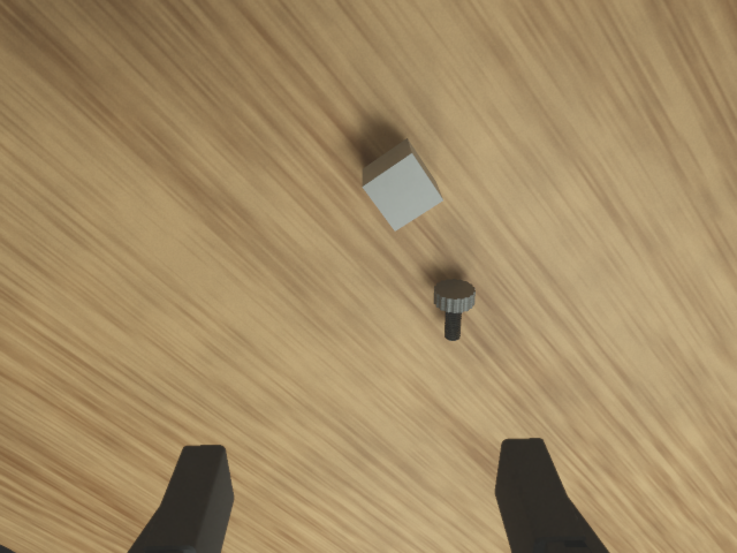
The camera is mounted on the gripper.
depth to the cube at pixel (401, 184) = 8.0 inches
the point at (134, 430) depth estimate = 11.6 inches
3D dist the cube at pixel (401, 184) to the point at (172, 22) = 4.1 inches
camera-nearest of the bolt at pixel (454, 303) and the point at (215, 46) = the point at (215, 46)
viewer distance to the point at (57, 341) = 10.4 inches
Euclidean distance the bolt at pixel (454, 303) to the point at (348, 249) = 2.1 inches
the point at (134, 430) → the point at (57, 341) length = 2.6 inches
